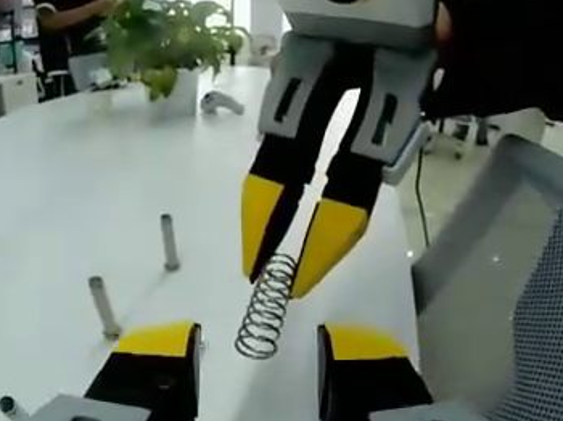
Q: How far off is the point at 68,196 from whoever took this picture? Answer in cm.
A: Depth: 42.3 centimetres.
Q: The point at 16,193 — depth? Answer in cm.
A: Maybe 41.5 centimetres.
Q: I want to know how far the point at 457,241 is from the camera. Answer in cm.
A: Somewhere near 29.6 centimetres.
